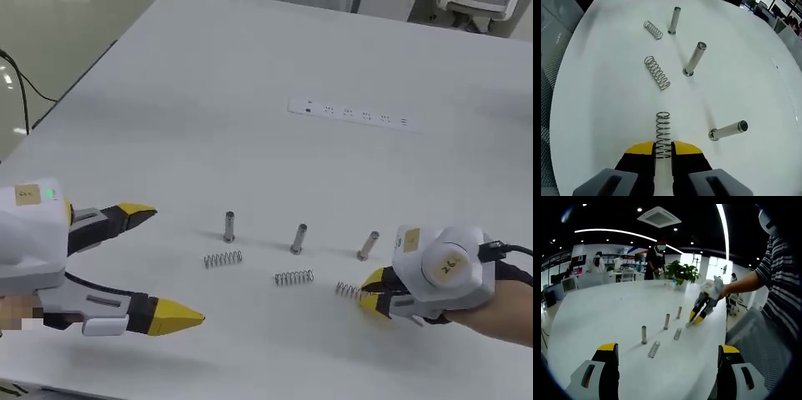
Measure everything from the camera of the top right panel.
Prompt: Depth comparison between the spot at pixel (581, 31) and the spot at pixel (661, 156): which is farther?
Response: spot at pixel (581, 31)

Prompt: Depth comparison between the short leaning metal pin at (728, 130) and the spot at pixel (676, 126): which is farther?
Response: spot at pixel (676, 126)

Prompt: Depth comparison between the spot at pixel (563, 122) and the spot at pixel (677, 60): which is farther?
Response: spot at pixel (677, 60)

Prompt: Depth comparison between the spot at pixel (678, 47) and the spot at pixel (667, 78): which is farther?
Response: spot at pixel (678, 47)

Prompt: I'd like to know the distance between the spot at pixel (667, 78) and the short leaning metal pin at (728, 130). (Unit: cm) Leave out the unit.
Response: 10.5

